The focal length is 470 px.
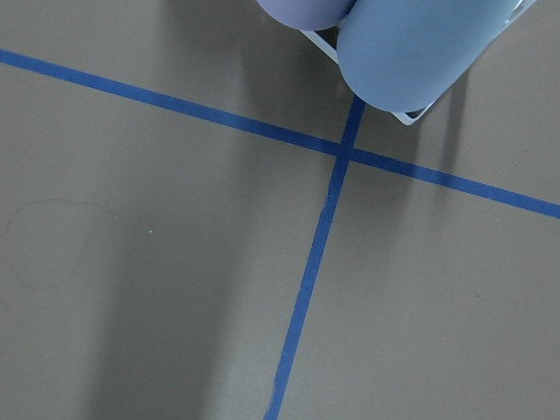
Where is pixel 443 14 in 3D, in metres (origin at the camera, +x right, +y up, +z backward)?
(0.073, 0.088, -0.211)

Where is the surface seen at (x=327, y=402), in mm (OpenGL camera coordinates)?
(36, -144, -347)

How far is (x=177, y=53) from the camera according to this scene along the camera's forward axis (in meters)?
0.352

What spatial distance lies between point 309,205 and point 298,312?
0.080 metres

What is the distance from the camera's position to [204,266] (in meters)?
0.349

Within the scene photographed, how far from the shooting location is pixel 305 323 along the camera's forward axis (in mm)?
349

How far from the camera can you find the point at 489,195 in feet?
1.163

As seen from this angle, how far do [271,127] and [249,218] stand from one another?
0.231 ft

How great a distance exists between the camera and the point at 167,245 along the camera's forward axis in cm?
34.8

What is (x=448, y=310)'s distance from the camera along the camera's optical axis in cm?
35.1

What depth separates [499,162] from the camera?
356mm

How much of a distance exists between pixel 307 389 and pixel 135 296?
0.146 metres

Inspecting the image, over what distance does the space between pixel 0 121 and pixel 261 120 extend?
0.640 ft

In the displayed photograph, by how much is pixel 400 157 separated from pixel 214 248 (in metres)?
0.156

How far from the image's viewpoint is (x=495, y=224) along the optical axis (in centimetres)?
35.4

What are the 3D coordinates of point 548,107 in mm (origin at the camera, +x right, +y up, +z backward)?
(205, 78, -358)

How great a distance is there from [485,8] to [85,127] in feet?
0.909

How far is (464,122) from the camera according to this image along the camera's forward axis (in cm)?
35.6
